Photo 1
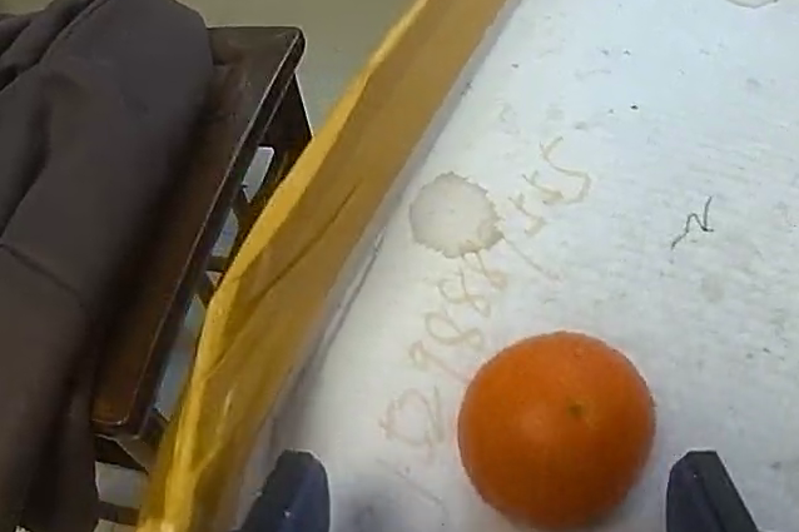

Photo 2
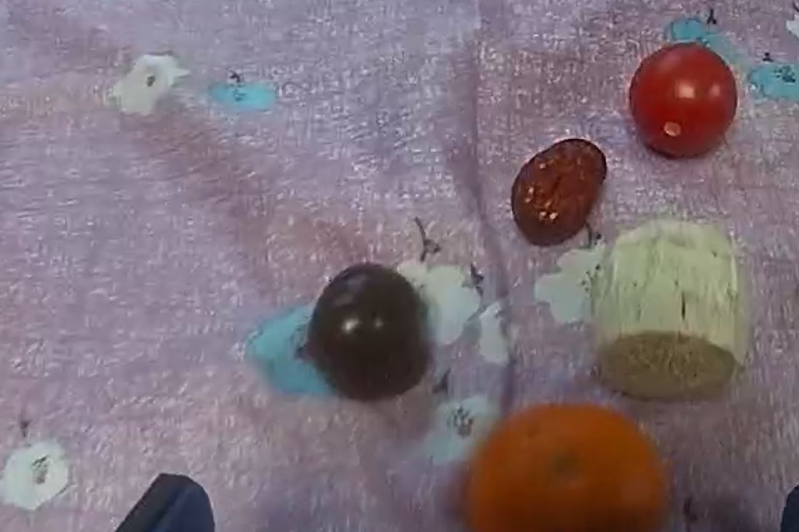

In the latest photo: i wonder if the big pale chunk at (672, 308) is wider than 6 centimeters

no

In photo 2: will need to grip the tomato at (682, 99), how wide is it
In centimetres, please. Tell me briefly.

It measures about 3 centimeters.

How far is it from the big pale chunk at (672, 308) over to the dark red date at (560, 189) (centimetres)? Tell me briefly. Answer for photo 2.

I'd say 5 centimeters.

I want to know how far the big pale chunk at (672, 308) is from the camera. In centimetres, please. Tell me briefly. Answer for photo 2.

Approximately 14 centimeters.

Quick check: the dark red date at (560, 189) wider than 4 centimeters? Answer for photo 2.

no

